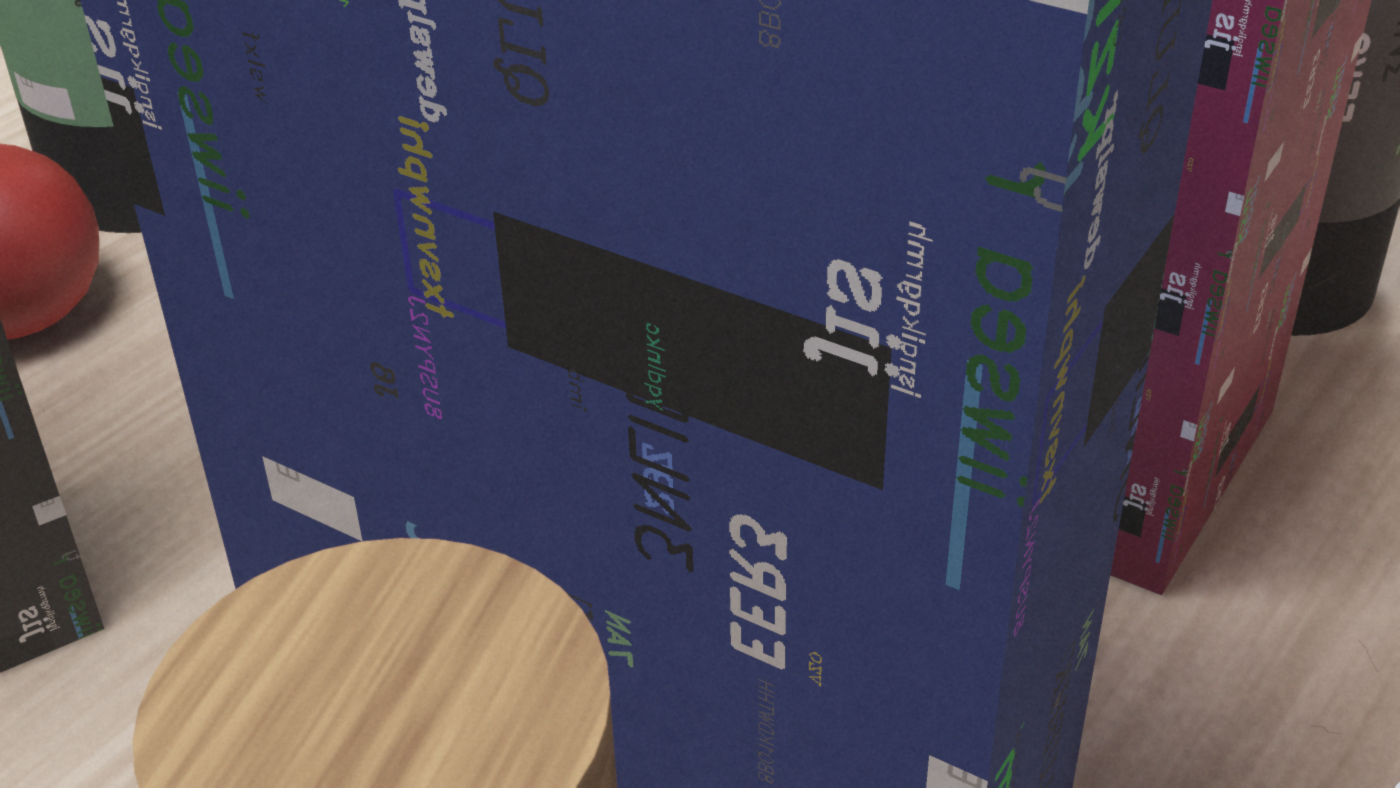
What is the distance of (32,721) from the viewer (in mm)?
413

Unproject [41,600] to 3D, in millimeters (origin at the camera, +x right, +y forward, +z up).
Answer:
(-158, 419, -49)

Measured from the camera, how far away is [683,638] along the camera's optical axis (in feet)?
1.060

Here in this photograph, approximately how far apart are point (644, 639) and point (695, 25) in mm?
132

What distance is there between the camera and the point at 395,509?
35.2 cm

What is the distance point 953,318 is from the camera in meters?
0.246

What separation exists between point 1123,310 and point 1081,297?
27 millimetres

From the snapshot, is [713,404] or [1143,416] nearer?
[713,404]

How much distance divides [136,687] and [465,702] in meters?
0.336

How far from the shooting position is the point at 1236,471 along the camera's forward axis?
471 mm

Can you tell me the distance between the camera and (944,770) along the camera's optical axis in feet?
0.994

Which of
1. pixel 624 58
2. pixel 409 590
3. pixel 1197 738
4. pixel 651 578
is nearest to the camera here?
pixel 409 590

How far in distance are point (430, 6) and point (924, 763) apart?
152mm

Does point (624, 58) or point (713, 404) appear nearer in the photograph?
point (624, 58)

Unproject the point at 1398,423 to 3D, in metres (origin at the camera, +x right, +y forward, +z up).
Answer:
(0.194, 0.487, -0.008)

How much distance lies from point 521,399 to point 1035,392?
0.102 meters

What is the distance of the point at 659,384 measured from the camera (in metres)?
0.287

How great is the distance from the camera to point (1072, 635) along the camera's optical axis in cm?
32.0

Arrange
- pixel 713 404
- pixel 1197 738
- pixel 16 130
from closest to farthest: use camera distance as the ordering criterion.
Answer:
1. pixel 713 404
2. pixel 1197 738
3. pixel 16 130

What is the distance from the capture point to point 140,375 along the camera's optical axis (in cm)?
51.6

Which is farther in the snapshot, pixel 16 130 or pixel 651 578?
pixel 16 130

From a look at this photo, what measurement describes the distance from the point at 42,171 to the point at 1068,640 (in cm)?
34.1

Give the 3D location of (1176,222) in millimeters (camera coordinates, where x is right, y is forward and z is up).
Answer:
(102, 375, 37)
